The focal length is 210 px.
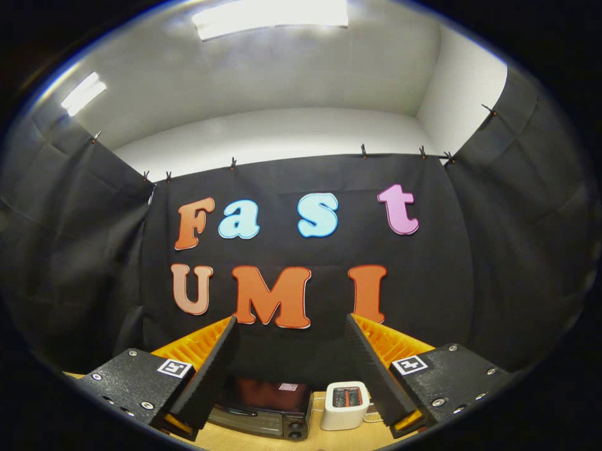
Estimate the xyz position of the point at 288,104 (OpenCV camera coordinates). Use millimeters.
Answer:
(-133, -1695, 2097)

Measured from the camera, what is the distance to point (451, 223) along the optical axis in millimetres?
793

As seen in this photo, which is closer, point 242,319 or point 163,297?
point 242,319

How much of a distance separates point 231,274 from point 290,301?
30.0 cm

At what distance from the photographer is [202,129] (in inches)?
84.09

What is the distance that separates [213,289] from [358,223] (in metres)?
0.74

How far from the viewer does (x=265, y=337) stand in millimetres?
725

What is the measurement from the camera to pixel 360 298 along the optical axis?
743 millimetres

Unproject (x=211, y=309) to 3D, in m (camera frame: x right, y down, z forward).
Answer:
(-0.406, 0.437, 0.803)

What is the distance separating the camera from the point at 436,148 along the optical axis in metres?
1.88

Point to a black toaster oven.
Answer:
(265, 410)

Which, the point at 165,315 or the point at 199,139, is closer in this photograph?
the point at 165,315

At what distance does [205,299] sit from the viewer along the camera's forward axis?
32.58 inches

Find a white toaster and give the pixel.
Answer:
(345,405)

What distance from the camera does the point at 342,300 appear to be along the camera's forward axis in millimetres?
751

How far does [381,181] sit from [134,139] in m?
3.42

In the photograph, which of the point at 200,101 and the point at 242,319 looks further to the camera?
the point at 200,101

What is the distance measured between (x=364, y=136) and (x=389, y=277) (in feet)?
5.95

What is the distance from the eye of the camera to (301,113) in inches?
84.27
